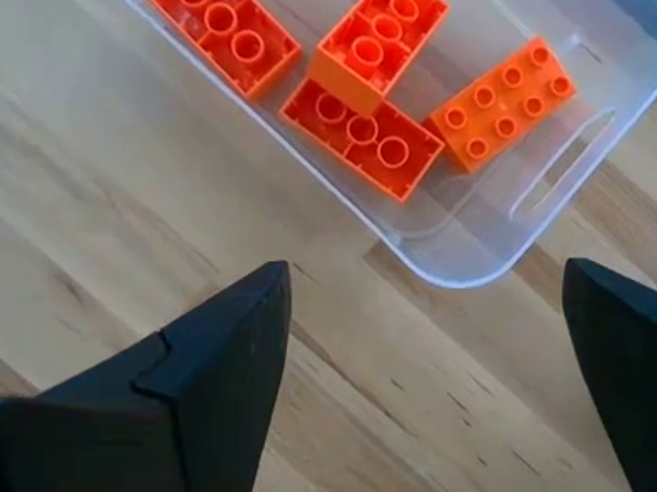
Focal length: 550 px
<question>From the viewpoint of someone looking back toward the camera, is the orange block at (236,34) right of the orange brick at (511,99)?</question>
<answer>yes</answer>
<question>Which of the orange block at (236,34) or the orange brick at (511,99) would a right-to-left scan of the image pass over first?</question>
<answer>the orange brick</answer>
